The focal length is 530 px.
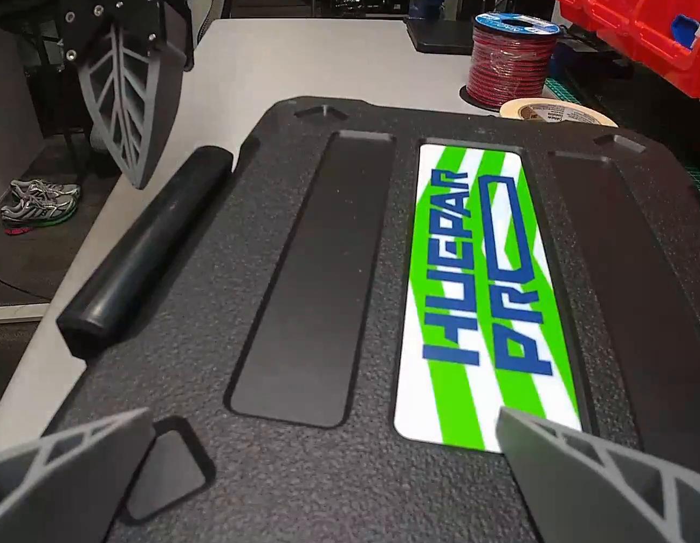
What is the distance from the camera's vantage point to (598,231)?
0.176m

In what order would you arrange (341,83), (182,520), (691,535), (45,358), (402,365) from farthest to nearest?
(341,83), (45,358), (402,365), (182,520), (691,535)

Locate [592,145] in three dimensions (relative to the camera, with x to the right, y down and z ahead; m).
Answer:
(0.109, -0.057, 0.234)

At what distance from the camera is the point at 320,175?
20.1 centimetres

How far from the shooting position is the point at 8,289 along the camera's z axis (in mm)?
1633

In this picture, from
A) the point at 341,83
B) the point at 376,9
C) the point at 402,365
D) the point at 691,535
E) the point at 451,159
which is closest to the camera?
the point at 691,535

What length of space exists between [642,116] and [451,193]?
509 millimetres

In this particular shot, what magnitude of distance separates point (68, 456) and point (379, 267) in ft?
0.327

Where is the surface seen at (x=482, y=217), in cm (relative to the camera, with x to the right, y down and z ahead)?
(4.5, -1.9, 18.1)

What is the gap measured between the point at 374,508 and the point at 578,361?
0.215 feet

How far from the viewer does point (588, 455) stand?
0.085 metres

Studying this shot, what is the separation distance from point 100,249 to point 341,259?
0.260 meters

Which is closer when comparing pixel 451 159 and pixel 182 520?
pixel 182 520

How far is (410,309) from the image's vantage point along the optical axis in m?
0.141

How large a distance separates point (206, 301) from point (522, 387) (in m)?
0.084

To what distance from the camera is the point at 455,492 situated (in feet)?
0.326

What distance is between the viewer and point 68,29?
8.93 inches

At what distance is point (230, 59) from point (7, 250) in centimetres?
156.4

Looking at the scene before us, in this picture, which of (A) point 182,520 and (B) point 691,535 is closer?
(B) point 691,535

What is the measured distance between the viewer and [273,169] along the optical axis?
0.663 ft

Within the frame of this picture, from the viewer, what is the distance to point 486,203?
0.620 ft

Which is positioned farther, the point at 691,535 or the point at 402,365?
the point at 402,365

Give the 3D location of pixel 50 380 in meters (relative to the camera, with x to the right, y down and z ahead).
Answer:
(-0.157, 0.056, 0.259)
